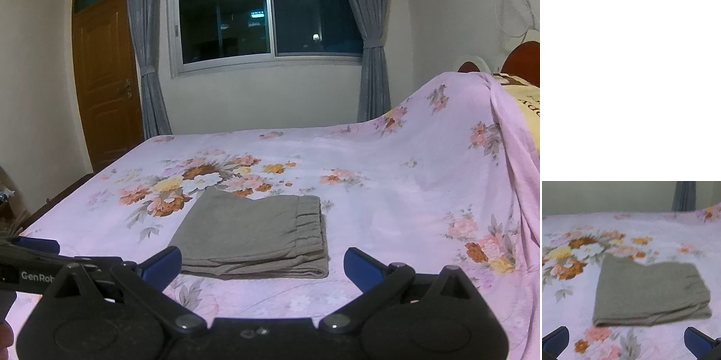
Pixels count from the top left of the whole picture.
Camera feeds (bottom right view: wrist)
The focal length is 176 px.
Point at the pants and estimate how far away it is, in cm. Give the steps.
Location: (649, 294)
Opposite edges: (596, 290), (709, 289)
Size in pixels = √((709 − 596)² + (290 − 289)²) = 113 px
Actual size ≈ 29.2 cm
Depth = focal length × actual size / size in pixels = 176 × 29.2 / 113 = 45.5 cm
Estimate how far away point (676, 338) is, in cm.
36.2
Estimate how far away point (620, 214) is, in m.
1.22
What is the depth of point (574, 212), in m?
1.81
